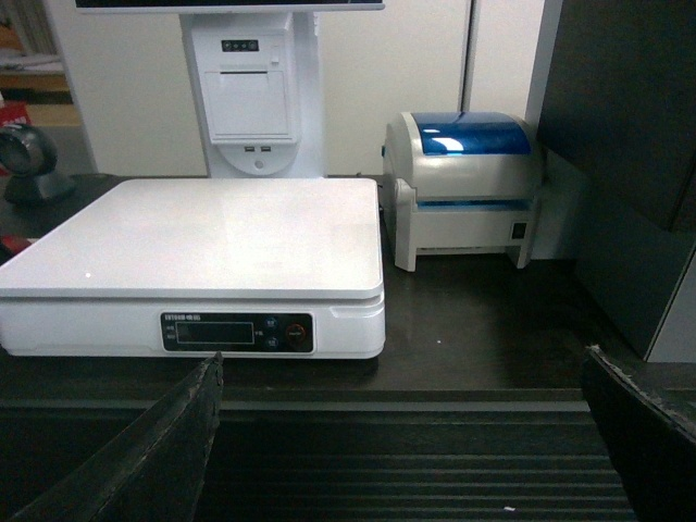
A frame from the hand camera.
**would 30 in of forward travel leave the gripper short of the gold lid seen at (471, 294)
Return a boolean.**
Not in this picture

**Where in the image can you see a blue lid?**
(469, 185)

